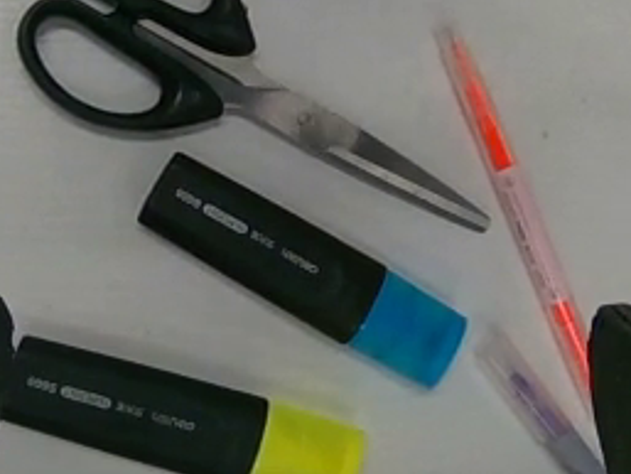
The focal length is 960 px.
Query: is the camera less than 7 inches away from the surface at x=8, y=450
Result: no
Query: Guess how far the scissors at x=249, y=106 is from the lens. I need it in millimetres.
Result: It's roughly 289 millimetres from the lens.
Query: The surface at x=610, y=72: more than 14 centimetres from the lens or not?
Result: yes
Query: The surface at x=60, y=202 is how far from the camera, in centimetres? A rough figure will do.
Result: Depth: 28 centimetres.
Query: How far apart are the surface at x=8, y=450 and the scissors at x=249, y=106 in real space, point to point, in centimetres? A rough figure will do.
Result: Around 12 centimetres.
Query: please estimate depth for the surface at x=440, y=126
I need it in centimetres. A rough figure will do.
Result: Looks like 31 centimetres.
